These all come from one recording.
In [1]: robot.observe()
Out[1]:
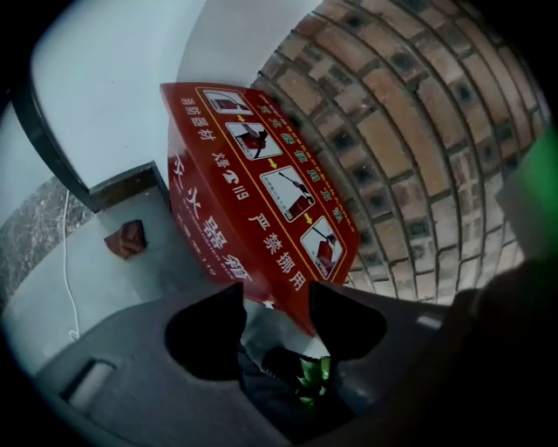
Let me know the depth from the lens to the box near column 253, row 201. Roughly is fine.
12 cm
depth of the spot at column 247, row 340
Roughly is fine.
55 cm
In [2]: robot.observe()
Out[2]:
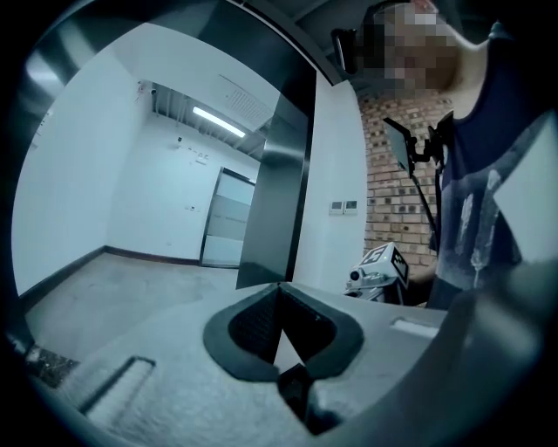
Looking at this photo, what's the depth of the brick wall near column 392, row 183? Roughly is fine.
72 cm
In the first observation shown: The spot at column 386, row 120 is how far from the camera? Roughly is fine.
15 cm
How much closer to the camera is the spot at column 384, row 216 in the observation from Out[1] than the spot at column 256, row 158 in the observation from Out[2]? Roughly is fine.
368 cm
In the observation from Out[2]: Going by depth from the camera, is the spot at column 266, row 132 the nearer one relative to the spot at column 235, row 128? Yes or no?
no
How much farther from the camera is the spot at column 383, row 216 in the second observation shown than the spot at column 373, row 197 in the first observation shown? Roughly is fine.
52 cm
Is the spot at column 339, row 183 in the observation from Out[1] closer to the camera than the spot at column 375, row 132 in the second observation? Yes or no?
yes
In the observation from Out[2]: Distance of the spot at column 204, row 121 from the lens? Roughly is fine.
252 cm
